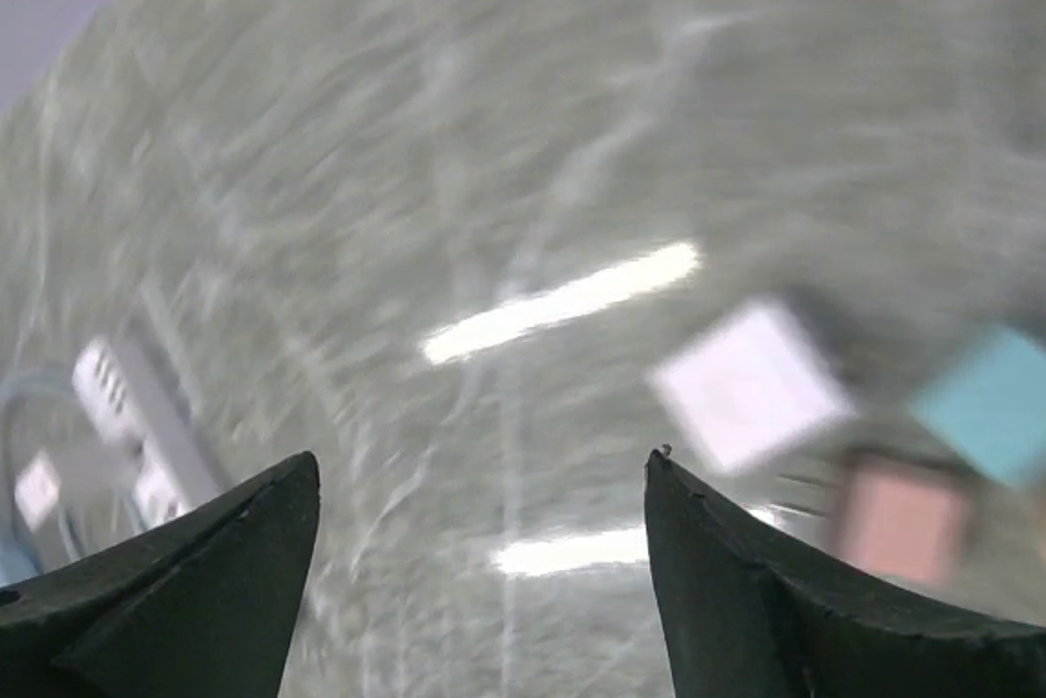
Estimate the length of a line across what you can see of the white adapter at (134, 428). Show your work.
Actual span ≈ 5.0 cm
Endpoints: (111, 441), (176, 407)
Span in pixels = √((176 - 111)² + (441 - 407)²) = 73 px
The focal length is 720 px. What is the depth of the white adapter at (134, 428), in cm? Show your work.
Depth = focal length × actual span / span in pixels = 720 × 5.0 / 73 = 49.3 cm
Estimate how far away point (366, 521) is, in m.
0.438
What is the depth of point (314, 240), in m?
0.414
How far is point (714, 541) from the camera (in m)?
0.096
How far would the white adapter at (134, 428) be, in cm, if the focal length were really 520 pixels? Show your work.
Depth = focal length × actual span / span in pixels = 520 × 5.0 / 73 = 35.6 cm
